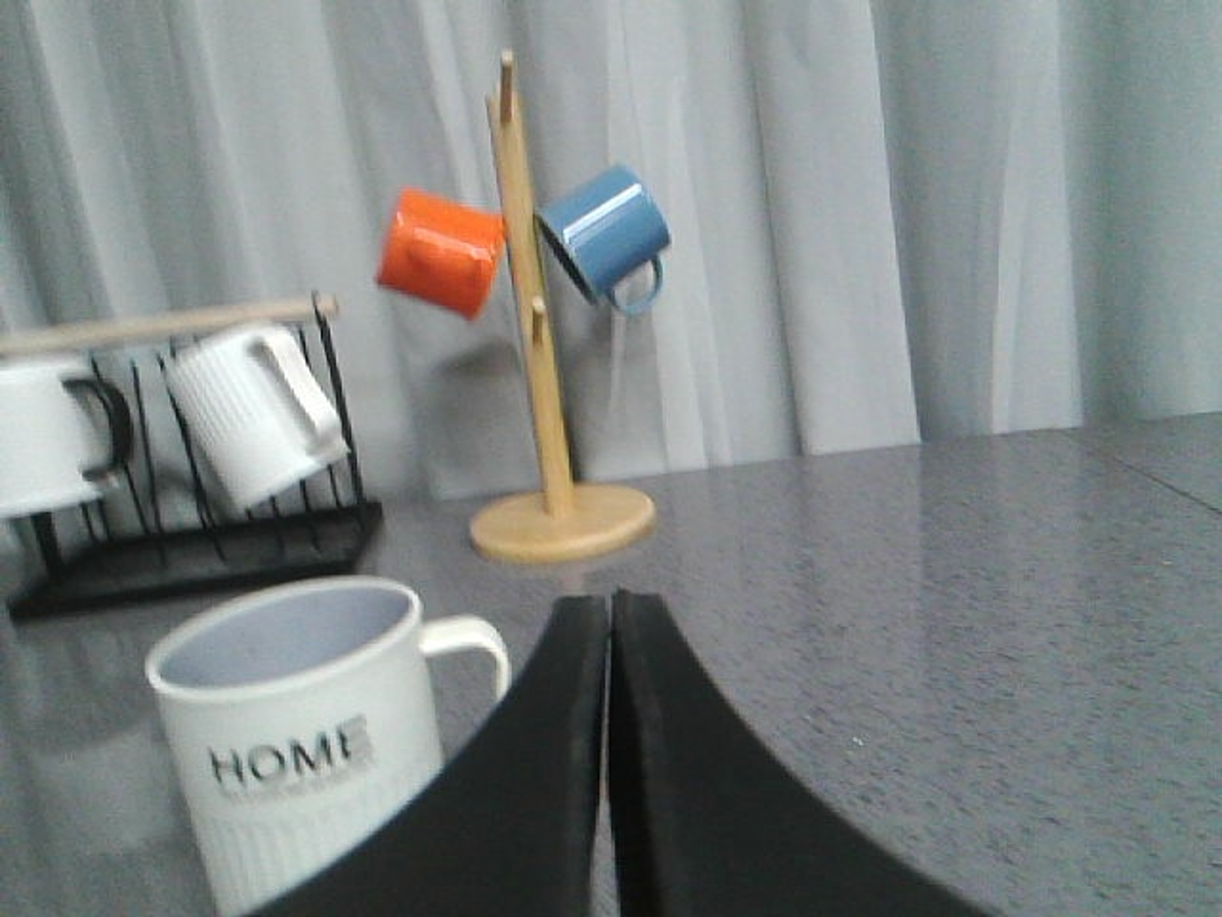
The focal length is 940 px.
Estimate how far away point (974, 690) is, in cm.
40.1
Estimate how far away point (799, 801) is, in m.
0.071
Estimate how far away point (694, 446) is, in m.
0.780
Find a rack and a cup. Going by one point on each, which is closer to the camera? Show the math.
Rack: at (163, 535), depth ≈ 73.1 cm
Cup: at (604, 230), depth ≈ 61.1 cm
Compare the depths: 61.1 < 73.1
Closer to the camera: cup
